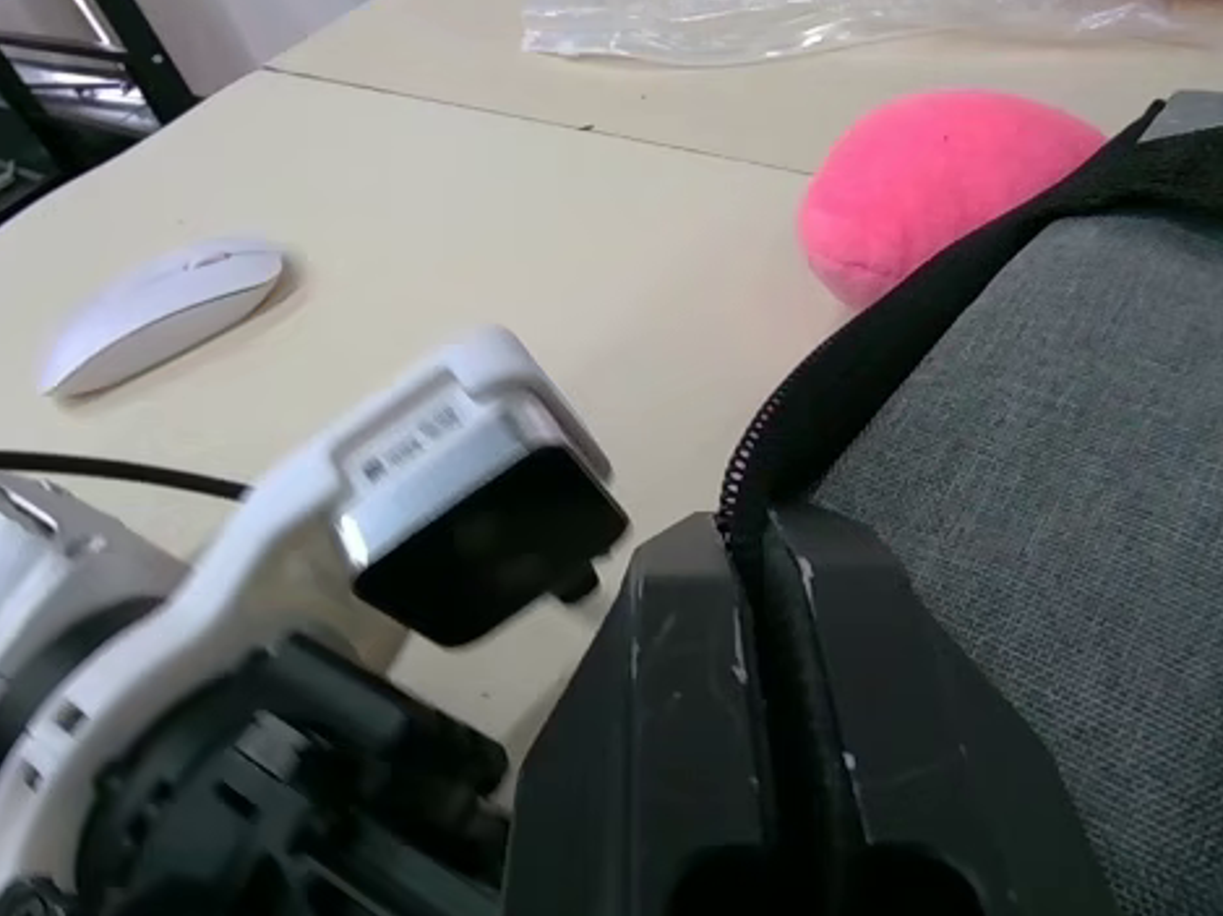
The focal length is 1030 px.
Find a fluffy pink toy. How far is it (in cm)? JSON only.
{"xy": [934, 163], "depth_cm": 27.0}
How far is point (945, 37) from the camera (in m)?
0.42
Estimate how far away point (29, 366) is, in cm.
43.6
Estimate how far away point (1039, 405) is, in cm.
11.5
